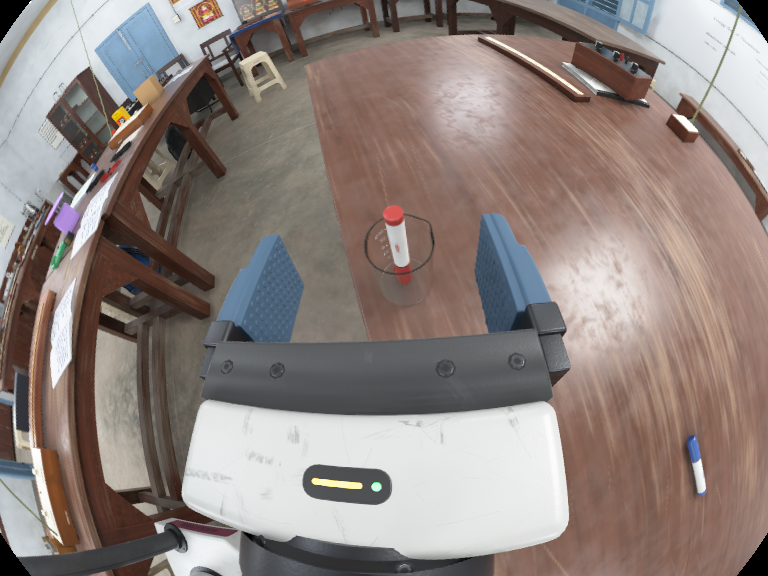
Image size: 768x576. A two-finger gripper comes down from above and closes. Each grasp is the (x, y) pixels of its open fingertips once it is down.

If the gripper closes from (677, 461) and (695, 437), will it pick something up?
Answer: No

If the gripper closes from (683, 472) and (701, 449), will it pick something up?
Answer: Yes

